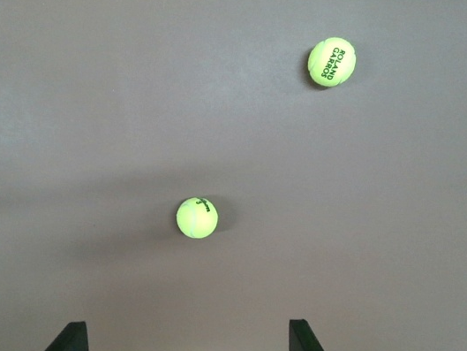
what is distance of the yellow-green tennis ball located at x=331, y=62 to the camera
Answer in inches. 19.1
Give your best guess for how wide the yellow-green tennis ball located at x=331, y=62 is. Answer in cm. 6.6
